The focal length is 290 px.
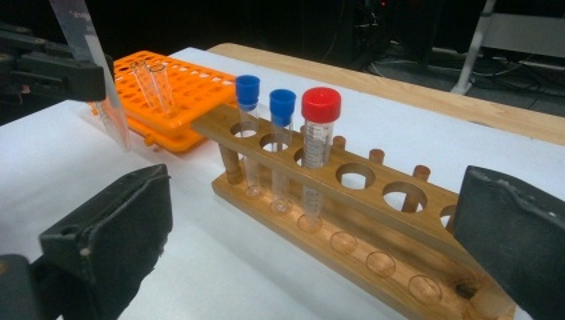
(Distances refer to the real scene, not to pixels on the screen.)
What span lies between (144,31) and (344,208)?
50.88 inches

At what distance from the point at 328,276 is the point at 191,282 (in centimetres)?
10.3

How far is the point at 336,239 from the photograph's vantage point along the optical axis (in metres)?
0.22

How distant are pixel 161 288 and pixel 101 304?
18.1cm

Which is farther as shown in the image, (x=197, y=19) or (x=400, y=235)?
(x=197, y=19)

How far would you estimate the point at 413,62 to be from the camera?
6.154ft

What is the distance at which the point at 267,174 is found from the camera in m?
0.28

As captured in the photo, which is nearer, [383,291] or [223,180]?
[383,291]

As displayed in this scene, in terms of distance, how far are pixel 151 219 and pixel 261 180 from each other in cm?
19.9

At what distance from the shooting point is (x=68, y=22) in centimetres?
16.2

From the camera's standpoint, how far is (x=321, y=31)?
1492 mm

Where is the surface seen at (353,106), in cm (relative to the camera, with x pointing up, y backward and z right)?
(7.1, -38.4, 9.5)

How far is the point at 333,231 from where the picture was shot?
0.22 m

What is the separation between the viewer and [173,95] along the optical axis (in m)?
0.35

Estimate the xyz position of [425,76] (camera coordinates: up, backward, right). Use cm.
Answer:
(49.6, -172.5, 86.0)

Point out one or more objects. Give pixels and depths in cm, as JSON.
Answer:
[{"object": "red-capped tube", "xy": [319, 146], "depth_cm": 16.5}]

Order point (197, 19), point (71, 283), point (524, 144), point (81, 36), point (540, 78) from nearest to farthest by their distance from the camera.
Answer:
point (71, 283) < point (81, 36) < point (524, 144) < point (197, 19) < point (540, 78)

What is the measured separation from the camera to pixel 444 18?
183.1cm
